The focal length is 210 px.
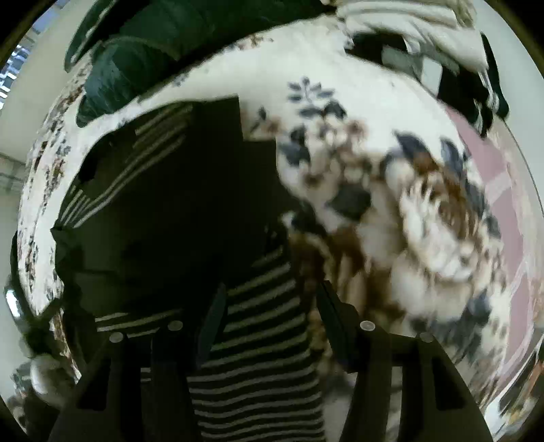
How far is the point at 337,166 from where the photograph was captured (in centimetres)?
23.0

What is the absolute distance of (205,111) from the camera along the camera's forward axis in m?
0.263

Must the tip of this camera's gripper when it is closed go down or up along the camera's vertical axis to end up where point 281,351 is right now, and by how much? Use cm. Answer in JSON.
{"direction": "down", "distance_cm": 9.6}

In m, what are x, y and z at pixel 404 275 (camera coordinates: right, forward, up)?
(0.148, 0.195, -0.049)

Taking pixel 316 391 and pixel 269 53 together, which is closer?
pixel 316 391

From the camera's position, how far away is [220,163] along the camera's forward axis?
246mm

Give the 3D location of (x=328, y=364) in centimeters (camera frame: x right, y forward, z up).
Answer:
(6.4, 19.6, -15.2)

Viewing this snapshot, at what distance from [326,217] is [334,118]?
0.459 feet

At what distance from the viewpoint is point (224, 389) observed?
0.664 ft

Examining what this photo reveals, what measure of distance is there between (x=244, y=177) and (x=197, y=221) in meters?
0.076

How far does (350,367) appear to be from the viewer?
0.060 meters

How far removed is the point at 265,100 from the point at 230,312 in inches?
11.39

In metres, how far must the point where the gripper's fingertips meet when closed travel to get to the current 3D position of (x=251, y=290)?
0.095

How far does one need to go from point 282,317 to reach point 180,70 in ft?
1.729

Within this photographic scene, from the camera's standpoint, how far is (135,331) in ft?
0.755

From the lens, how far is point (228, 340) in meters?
0.212

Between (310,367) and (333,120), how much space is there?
1.002 ft

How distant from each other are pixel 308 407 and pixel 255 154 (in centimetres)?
32.4

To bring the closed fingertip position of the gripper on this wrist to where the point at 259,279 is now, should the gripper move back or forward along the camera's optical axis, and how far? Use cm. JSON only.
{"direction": "forward", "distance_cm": 8.9}

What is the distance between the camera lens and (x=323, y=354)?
7.83 inches

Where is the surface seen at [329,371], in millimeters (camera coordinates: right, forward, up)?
(66, 194, -162)

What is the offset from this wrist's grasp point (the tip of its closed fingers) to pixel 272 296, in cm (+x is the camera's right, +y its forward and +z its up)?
(-0.1, 8.3, -3.2)

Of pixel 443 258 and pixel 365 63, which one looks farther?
pixel 365 63

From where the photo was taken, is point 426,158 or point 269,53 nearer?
point 426,158

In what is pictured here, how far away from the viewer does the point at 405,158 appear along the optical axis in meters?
0.218
